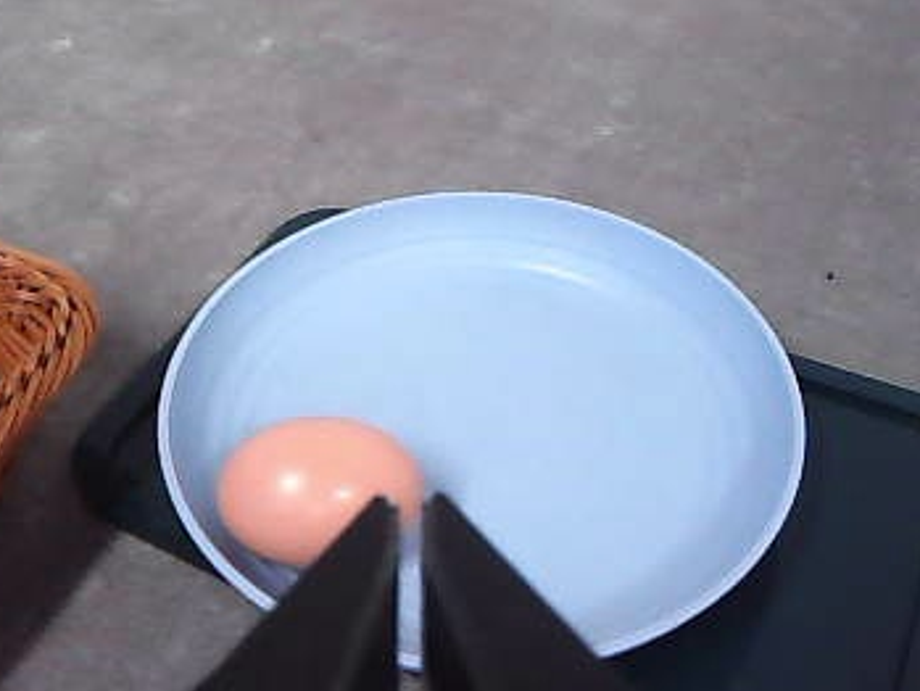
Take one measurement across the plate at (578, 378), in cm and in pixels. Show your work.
True size ≈ 19.8 cm
Edge pixels: (170, 368), (802, 457)
Size in the image = √((802 − 170)² + (457 − 368)²) = 638 px
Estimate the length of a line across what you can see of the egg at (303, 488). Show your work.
True size ≈ 5.4 cm
Edge pixels: (224, 522), (401, 447)
Size in the image = √((401 − 224)² + (522 − 447)²) = 192 px
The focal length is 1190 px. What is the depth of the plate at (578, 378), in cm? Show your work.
Depth = focal length × true size ÷ size in the image = 1190 × 19.8 ÷ 638 = 36.9 cm
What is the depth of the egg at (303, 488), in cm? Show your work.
Depth = focal length × true size ÷ size in the image = 1190 × 5.4 ÷ 192 = 33.5 cm
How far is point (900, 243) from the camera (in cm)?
47.5
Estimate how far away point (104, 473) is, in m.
0.390
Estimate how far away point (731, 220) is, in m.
0.488
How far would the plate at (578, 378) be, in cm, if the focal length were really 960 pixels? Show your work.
Depth = focal length × true size ÷ size in the image = 960 × 19.8 ÷ 638 = 29.8 cm
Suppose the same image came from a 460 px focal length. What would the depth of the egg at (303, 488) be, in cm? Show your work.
Depth = focal length × true size ÷ size in the image = 460 × 5.4 ÷ 192 = 12.9 cm
